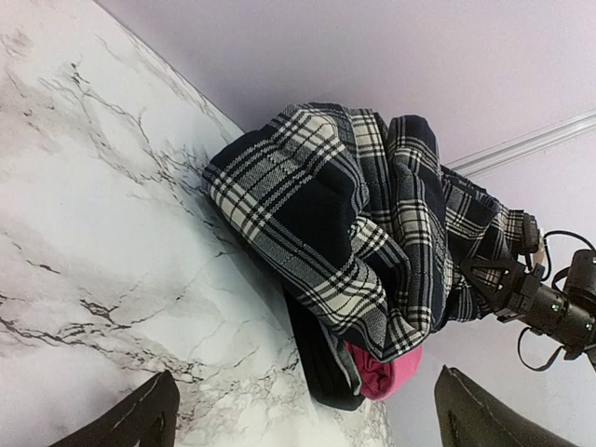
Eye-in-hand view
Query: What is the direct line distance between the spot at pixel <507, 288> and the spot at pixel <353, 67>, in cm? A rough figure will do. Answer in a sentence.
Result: The real-world distance between the spot at pixel <507, 288> and the spot at pixel <353, 67> is approximately 31 cm.
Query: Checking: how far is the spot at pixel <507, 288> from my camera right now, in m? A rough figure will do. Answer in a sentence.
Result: Measured from the camera, the spot at pixel <507, 288> is 0.32 m away.
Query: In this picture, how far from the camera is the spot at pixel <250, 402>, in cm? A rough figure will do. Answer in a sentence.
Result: The spot at pixel <250, 402> is at a depth of 16 cm.
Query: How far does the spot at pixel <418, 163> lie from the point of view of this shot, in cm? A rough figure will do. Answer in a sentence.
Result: The distance between the lens and the spot at pixel <418, 163> is 25 cm.
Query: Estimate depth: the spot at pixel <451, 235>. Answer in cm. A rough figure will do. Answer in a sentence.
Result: The spot at pixel <451, 235> lies at roughly 36 cm from the camera.
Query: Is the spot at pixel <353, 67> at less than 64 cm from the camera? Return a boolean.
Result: True
